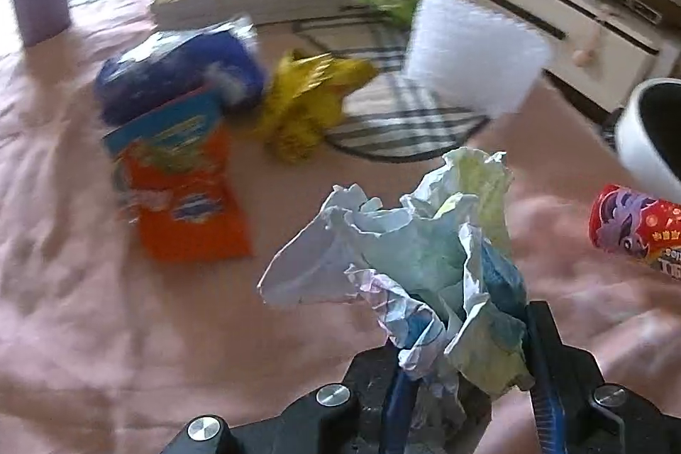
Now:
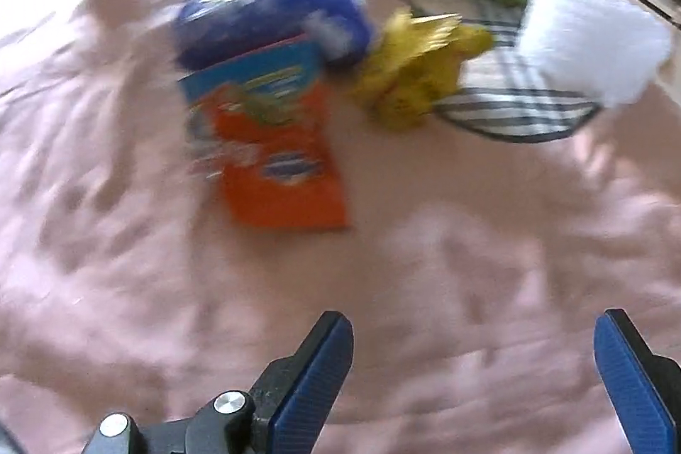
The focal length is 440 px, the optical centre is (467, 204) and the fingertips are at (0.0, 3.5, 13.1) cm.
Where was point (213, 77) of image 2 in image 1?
[130, 132]
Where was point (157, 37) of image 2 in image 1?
[84, 96]
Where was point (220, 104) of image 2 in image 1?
[134, 158]
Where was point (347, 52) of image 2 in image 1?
[244, 97]
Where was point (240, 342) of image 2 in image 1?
[165, 362]
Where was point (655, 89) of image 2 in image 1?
[544, 95]
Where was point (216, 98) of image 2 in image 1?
[131, 152]
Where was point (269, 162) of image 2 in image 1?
[180, 205]
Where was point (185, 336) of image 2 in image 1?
[122, 361]
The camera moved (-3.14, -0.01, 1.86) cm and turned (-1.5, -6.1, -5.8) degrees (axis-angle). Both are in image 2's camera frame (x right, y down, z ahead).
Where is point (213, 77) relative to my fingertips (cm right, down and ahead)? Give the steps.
Same point in image 1: (130, 132)
Lens distortion: too large to triangulate
Depth ~ 15.8 cm
Right of the camera ~ -10.8 cm
Down from the camera ~ -5.4 cm
Offset = (right, down, depth) - fingertips = (-10.8, -5.4, 15.8) - (0.0, 3.5, 13.1) = (-10.8, -8.9, 2.7) cm
Between the fingers? no
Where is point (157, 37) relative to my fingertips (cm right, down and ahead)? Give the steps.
Same point in image 1: (84, 96)
Lens distortion: too large to triangulate
Depth ~ 19.9 cm
Right of the camera ~ -18.5 cm
Down from the camera ~ -9.9 cm
Offset = (right, down, depth) - fingertips = (-18.5, -9.9, 19.9) - (0.0, 3.5, 13.1) = (-18.5, -13.4, 6.8) cm
Between the fingers? no
